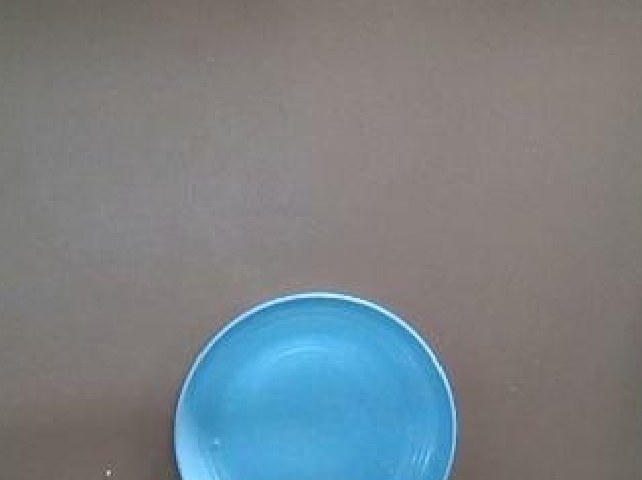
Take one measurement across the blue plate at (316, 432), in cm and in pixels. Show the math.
Actual size ≈ 19.6 cm
Edges: (177, 432), (454, 432)
Size in the image = 454 - 177 = 277 px
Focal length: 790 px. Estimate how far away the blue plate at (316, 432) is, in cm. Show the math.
Distance = focal length · actual size / size in the image = 790 · 19.6 / 277 = 55.9 cm
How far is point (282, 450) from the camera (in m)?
0.567
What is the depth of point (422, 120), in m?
0.561
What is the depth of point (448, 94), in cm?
56.0
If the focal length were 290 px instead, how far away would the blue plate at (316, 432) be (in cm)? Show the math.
Distance = focal length · actual size / size in the image = 290 · 19.6 / 277 = 20.5 cm
